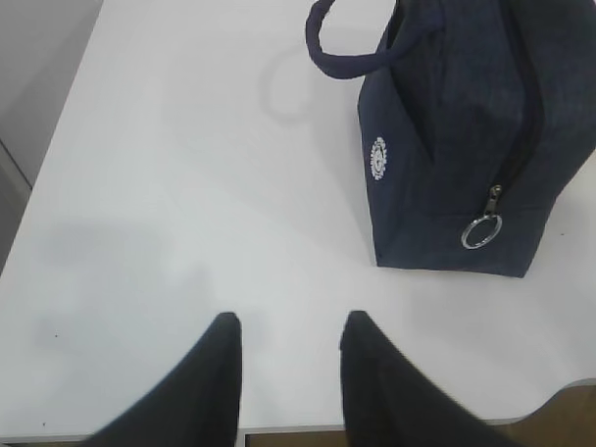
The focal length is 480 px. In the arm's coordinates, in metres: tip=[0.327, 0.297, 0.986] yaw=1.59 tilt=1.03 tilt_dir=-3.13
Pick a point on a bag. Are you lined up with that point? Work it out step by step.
Bag: pixel (476, 100)
Where the gripper would land if lowered straight down: below the picture
Offset right in the picture ≈ 0.112 m
Offset up in the picture ≈ 0.186 m
Picture right, in the arm's axes = (cos(yaw), sin(yaw)) = (cos(1.59), sin(1.59)) = (-0.019, 1.000)
Picture up, in the arm's axes = (-sin(yaw), cos(yaw)) = (-1.000, -0.019)
Move = offset right × picture right + offset up × picture up = 0.112 × (-0.019, 1.000) + 0.186 × (-1.000, -0.019) = (-0.188, 0.108) m
Target = tip + move = (0.327, 0.297) + (-0.188, 0.108) = (0.139, 0.405) m
Length of the move = √((-0.188)² + 0.108²) = 0.217 m
Lined up (within 0.02 m)? 0.217 ≥ 0.02, so no
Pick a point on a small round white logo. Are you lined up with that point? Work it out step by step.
Small round white logo: pixel (378, 149)
Where the gripper would land if lowered straight down: below the picture
Offset right in the picture ≈ 0.077 m
Offset up in the picture ≈ 0.241 m
Picture right, in the arm's axes = (cos(yaw), sin(yaw)) = (cos(1.59), sin(1.59)) = (-0.019, 1.000)
Picture up, in the arm's axes = (-sin(yaw), cos(yaw)) = (-1.000, -0.019)
Move = offset right × picture right + offset up × picture up = 0.077 × (-0.019, 1.000) + 0.241 × (-1.000, -0.019) = (-0.242, 0.072) m
Target = tip + move = (0.327, 0.297) + (-0.242, 0.072) = (0.085, 0.369) m
Length of the move = √((-0.242)² + 0.072²) = 0.252 m
Lined up (within 0.02 m)? 0.252 ≥ 0.02, so no
